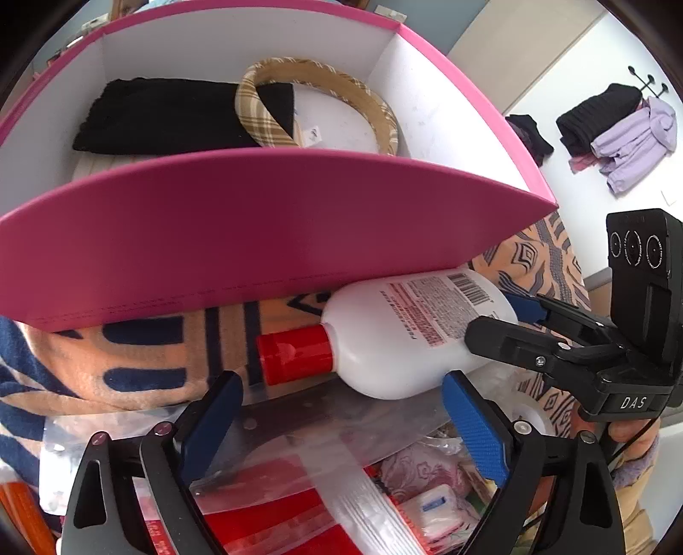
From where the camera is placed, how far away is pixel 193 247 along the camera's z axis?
0.07 metres

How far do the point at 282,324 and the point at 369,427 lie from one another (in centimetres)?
7.0

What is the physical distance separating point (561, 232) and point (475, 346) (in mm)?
419

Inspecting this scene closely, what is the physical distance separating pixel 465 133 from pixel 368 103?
0.12 m

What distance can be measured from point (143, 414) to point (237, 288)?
85mm

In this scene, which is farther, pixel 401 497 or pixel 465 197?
pixel 401 497

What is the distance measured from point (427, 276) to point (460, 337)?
43mm

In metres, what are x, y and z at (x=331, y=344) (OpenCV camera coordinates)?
(-0.005, 0.018, 0.111)

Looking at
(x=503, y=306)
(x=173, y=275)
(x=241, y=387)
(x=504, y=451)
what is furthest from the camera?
(x=503, y=306)

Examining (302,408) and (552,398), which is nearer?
(302,408)

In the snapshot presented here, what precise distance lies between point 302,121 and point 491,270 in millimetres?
210

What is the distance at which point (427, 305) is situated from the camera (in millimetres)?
129

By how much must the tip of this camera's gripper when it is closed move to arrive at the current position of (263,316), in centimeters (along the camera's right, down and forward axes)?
(-4.3, -2.7, 0.6)

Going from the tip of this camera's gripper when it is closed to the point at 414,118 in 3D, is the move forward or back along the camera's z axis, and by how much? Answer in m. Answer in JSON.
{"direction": "forward", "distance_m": 0.043}

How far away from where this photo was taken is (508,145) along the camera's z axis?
0.11m

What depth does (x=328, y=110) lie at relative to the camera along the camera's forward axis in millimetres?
199

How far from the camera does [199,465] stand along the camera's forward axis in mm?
61

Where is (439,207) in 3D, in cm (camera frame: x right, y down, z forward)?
(3.2, -3.1, 7.9)

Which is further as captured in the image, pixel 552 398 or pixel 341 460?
pixel 552 398

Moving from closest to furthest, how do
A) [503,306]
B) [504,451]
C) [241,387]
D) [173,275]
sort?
[504,451], [173,275], [241,387], [503,306]

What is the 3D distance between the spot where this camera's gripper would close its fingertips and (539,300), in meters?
0.15

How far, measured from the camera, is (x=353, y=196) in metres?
0.06

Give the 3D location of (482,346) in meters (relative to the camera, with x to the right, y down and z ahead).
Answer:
(0.065, 0.021, 0.110)

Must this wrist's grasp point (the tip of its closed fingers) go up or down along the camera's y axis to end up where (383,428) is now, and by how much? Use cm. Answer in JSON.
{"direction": "down", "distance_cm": 2.3}

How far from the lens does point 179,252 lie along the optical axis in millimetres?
67

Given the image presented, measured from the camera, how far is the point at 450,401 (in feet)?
0.31

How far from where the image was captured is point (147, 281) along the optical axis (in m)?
0.08
